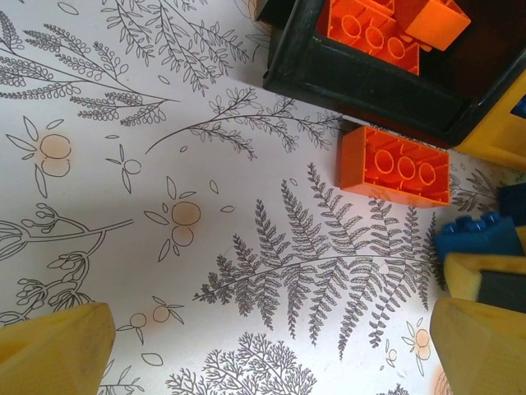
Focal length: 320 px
Which way should I slide the crop box to centre the red-orange lego @ [386, 166], right or left? Right
With the camera turning leftward, would whatever is at the centre of the current view leave the shot later or earlier than the blue brick @ [491, 234]? Later
A vertical partition drawn in the image halfway between the blue brick @ [491, 234] and the red-orange lego @ [386, 166] splits the picture in two. Which part holds the blue brick @ [491, 234]: right or left? Right
